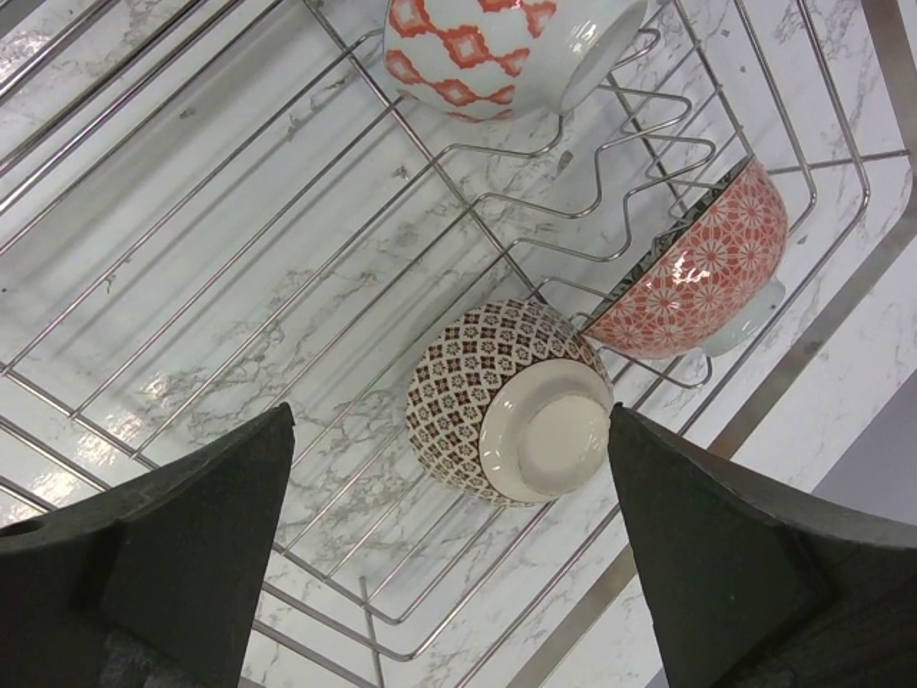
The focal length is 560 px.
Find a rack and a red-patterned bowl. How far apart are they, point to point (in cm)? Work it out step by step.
Rack: pixel (374, 574), depth: about 34.2 cm
Red-patterned bowl: pixel (702, 290), depth: about 23.2 cm
Gap in the image plane: about 22.3 cm
Depth gap = 34.2 - 23.2 = 11.0 cm
Straight-line distance = sqrt(gap in the image plane^2 + depth gap^2) = sqrt(22.3^2 + 11.0^2) = 24.9 cm
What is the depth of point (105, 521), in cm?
7.9
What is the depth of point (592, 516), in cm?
40.6
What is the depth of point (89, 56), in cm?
22.8
